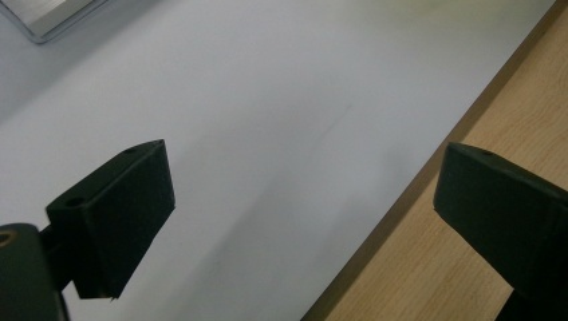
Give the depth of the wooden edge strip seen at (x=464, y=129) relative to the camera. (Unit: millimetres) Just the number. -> 144
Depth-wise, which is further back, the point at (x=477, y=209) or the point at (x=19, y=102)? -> point at (x=19, y=102)
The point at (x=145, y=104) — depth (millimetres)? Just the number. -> 167
